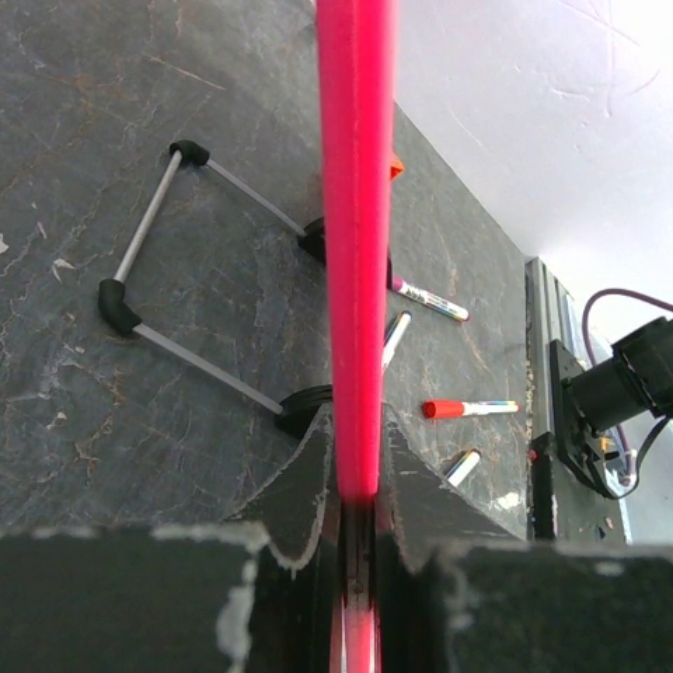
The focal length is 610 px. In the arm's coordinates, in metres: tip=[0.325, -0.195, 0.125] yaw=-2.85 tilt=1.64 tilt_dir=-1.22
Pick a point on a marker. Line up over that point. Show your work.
Marker: pixel (401, 288)
Where the gripper would land: (131, 572)
Gap right in the image ≈ 0.151 m
Gap up in the image ≈ 0.273 m
Image right, in the arm's axes = (cos(yaw), sin(yaw)) = (cos(-2.85), sin(-2.85)) = (-0.958, -0.287)
Image up, in the arm's axes = (-sin(yaw), cos(yaw)) = (0.287, -0.958)
Move = gap right × image right + gap up × image up = 0.151 × (-0.958, -0.287) + 0.273 × (0.287, -0.958) = (-0.066, -0.305) m
Goal = tip + move = (0.325, -0.195) + (-0.066, -0.305) = (0.259, -0.500) m
Length of the move = √((-0.066)² + (-0.305)²) = 0.312 m
Already lined up (within 0.02 m)? 0.312 ≥ 0.02, so no
